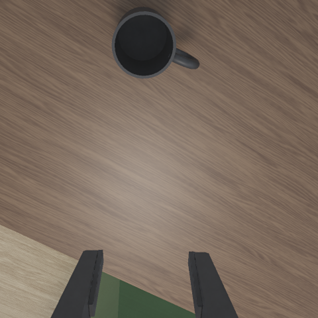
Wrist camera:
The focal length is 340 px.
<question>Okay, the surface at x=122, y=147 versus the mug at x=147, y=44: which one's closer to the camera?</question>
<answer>The mug at x=147, y=44</answer>
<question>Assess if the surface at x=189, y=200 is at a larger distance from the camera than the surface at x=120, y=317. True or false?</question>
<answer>False</answer>
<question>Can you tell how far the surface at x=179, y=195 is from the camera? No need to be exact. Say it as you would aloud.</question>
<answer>Fifty-three centimetres</answer>
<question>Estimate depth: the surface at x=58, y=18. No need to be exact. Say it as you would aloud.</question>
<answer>Forty-one centimetres</answer>
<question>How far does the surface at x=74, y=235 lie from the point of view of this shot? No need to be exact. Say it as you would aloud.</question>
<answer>Fifty-five centimetres</answer>
